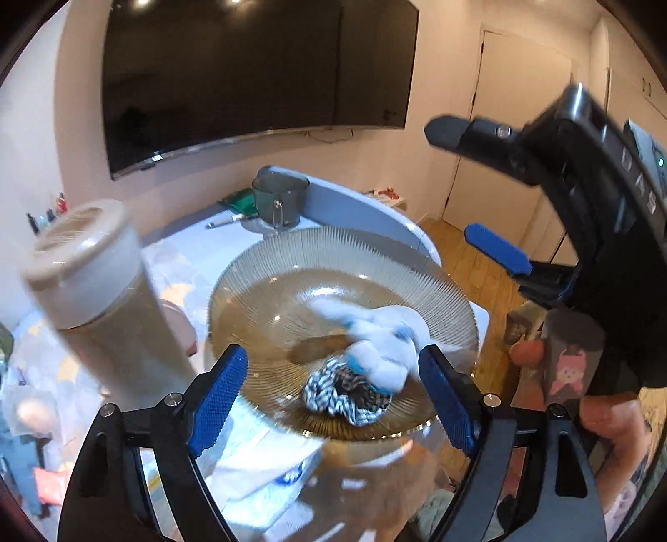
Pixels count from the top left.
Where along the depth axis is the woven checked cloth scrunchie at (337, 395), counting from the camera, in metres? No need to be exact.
0.20 metres
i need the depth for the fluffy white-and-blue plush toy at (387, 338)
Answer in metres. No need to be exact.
0.20 metres
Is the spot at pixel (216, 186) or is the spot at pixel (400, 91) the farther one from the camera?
the spot at pixel (400, 91)
